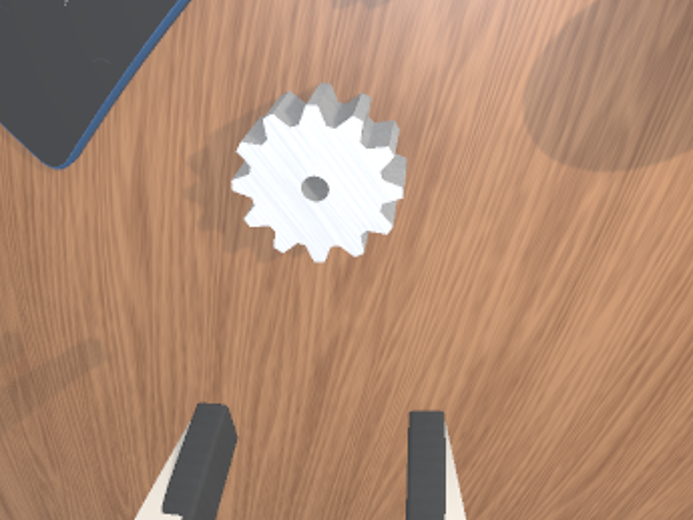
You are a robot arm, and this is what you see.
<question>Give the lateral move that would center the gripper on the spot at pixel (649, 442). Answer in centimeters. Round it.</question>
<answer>right: 13 centimeters</answer>
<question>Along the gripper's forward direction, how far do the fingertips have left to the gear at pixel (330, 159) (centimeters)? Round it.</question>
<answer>8 centimeters</answer>
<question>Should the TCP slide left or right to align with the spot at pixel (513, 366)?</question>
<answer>right</answer>
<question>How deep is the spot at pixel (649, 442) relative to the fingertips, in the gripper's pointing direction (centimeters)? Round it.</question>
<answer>10 centimeters</answer>
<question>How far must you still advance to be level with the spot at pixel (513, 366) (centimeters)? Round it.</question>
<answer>10 centimeters</answer>
